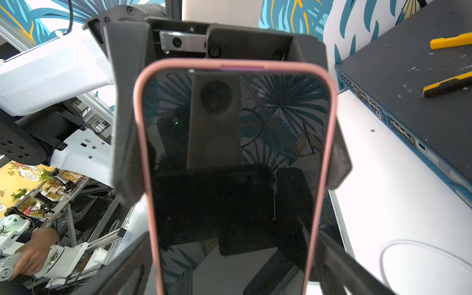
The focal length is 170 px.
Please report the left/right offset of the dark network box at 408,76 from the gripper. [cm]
right by 32.2
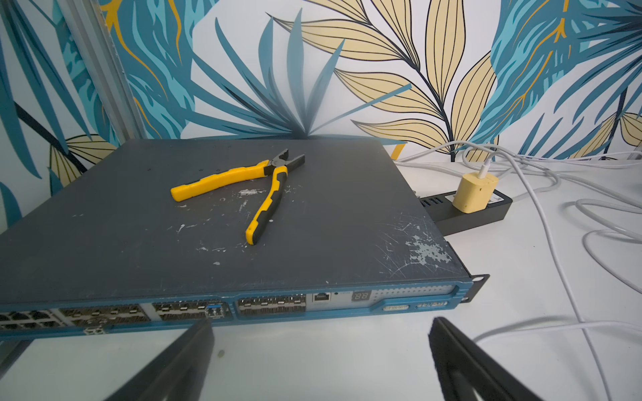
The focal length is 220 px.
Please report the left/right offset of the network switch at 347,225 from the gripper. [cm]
right by 2.9
